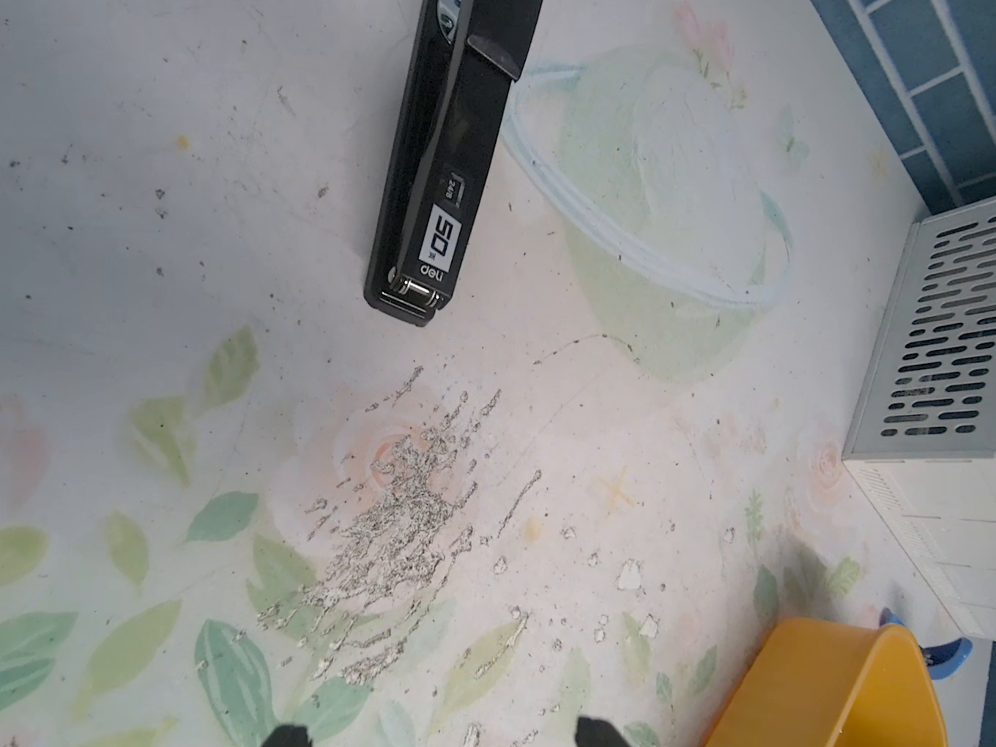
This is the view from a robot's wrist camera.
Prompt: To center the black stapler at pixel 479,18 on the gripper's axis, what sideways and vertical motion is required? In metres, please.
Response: right: 0.013; up: 0.136

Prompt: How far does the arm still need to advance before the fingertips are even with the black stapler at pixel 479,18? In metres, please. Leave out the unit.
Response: 0.162

